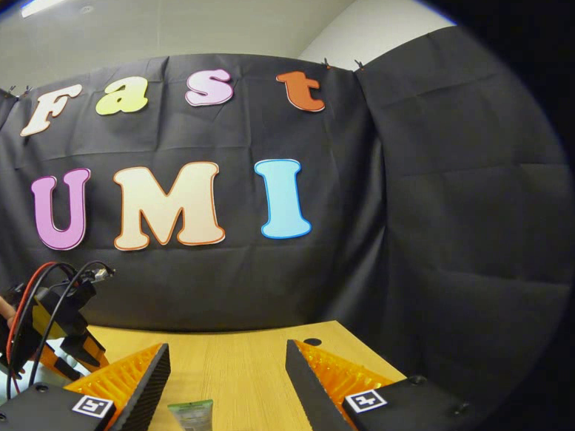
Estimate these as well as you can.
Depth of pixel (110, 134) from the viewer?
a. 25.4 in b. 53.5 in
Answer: a
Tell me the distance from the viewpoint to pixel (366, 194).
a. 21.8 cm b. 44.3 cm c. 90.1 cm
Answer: c
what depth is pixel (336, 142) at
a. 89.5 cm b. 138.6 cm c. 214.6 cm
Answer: a
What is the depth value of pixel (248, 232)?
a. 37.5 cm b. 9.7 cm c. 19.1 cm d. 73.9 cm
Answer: d
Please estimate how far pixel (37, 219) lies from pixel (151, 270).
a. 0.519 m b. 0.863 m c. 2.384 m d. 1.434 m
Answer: a
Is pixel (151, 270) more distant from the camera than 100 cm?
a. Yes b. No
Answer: b
